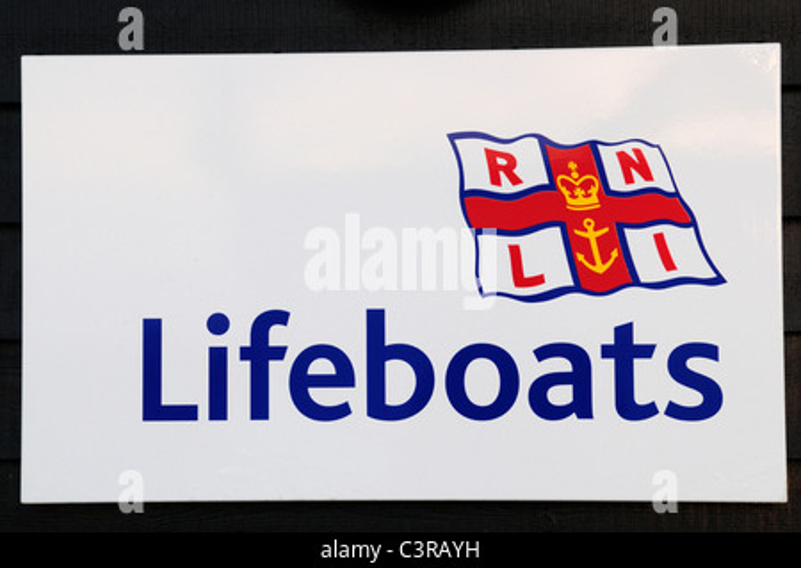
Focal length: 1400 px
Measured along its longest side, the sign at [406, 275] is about 1.0 m.
